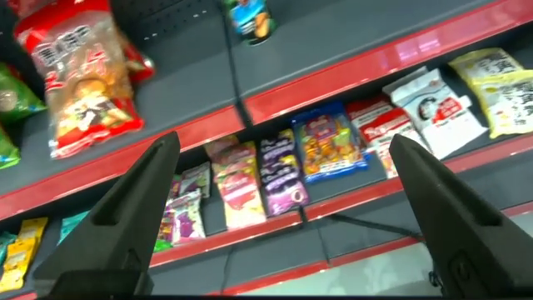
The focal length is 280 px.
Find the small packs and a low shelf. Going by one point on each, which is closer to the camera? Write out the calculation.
Small packs: pixel (283, 167), depth ~ 78.6 cm
Low shelf: pixel (375, 62), depth ~ 36.9 cm
Comparison: 36.9 < 78.6
Closer: low shelf
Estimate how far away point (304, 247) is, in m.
1.046
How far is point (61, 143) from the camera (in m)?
0.464
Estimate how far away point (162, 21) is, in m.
0.578
